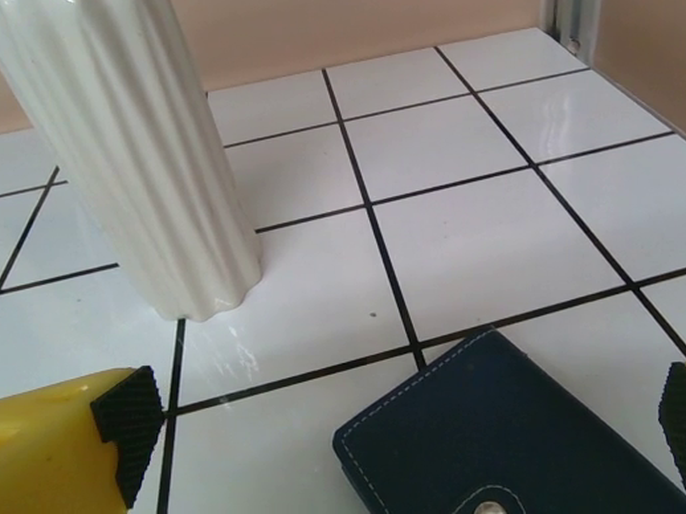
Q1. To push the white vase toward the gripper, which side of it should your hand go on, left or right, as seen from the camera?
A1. left

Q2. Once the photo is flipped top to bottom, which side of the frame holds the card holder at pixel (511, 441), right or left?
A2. right

